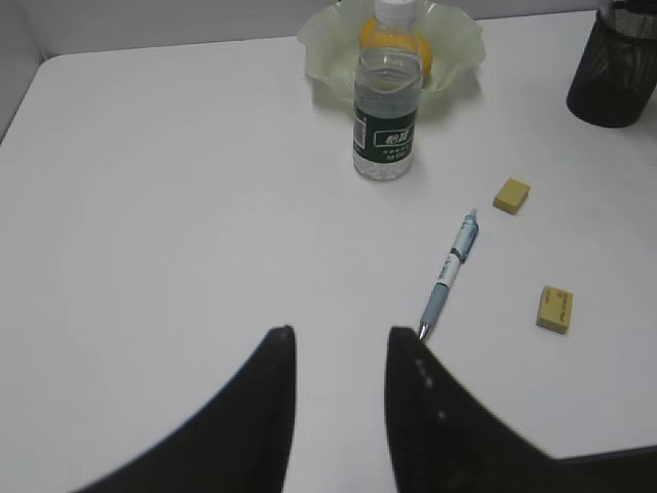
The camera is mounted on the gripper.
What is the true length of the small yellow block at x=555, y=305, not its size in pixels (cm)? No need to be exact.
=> 3 cm.
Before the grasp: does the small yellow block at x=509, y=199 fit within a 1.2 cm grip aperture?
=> No.
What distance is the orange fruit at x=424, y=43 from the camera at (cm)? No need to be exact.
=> 59 cm.
